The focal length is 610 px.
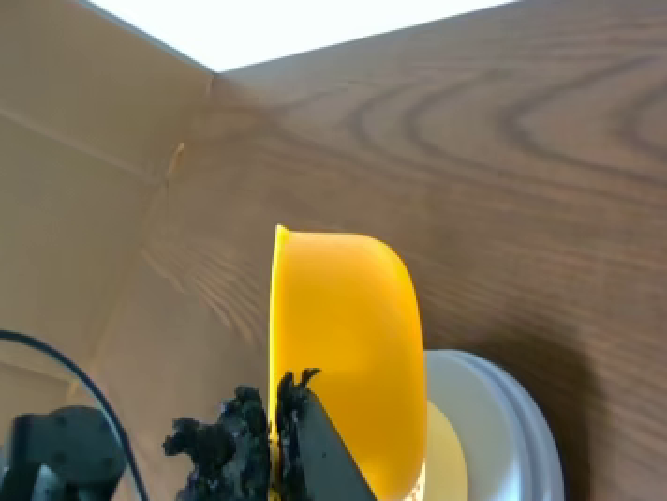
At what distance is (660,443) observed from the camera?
0.301 meters

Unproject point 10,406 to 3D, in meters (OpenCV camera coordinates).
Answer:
(-0.531, 0.258, 0.951)

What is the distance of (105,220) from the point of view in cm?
98.2

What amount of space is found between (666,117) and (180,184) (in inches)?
29.61

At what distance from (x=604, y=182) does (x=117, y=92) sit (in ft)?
2.661

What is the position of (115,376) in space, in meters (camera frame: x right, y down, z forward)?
(-0.329, 0.189, 0.889)

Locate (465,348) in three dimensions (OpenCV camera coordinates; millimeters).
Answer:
(82, 62, 405)

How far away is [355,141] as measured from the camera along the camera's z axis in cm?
60.1

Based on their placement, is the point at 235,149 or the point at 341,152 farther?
the point at 235,149

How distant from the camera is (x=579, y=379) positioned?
34.0 cm

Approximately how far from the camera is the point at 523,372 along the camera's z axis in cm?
36.8

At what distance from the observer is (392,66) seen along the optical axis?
1.953 feet

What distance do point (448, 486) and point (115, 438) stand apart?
0.189 meters

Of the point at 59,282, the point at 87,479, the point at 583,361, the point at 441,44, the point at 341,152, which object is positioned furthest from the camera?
the point at 59,282

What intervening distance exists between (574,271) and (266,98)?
1.804 feet

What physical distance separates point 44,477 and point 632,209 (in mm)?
352

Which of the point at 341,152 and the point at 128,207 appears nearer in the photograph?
the point at 341,152

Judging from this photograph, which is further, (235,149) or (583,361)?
(235,149)

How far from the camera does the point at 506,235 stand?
16.26 inches

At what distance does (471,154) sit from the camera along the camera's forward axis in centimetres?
46.5

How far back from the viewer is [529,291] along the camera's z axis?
1.259 ft

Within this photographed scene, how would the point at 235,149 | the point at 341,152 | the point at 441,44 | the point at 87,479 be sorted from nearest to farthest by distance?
the point at 87,479, the point at 441,44, the point at 341,152, the point at 235,149

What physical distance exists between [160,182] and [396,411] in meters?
0.966
